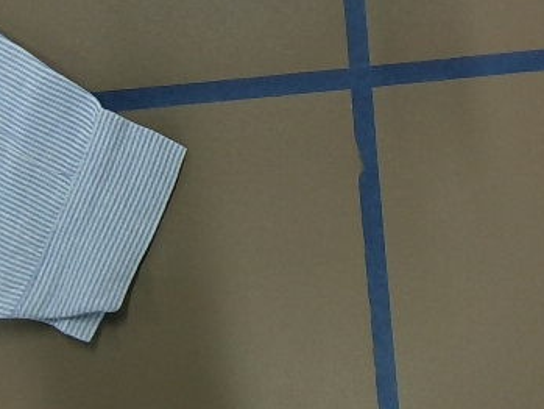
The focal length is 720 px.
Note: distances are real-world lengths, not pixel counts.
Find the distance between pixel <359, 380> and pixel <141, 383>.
0.104m
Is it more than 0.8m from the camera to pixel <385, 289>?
no
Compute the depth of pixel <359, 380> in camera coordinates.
0.342m
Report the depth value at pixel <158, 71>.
0.343m
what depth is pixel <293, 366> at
0.343m
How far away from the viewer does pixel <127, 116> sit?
0.345m
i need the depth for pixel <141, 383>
0.346m
